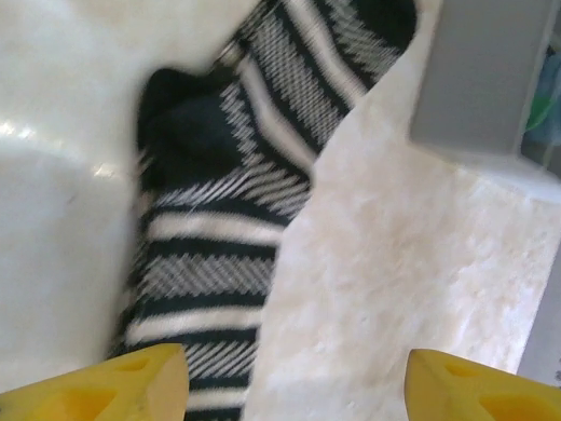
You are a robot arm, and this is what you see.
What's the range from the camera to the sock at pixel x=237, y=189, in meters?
0.208 m from the camera.
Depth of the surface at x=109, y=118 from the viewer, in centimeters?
Estimated at 17.7 cm.
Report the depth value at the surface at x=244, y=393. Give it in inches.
Maybe 9.6 in.
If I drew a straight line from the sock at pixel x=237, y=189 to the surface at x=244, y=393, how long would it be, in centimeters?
12.0 cm
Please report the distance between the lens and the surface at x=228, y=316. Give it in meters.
0.227 m.
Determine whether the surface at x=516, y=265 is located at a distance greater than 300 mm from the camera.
yes
